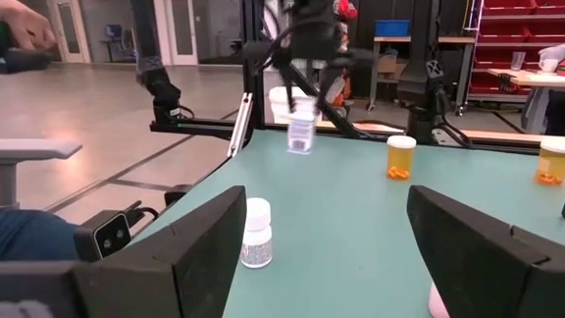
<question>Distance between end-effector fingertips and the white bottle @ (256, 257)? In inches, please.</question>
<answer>9.8</answer>
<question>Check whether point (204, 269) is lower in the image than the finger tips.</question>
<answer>yes</answer>
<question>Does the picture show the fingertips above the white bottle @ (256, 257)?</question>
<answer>yes</answer>
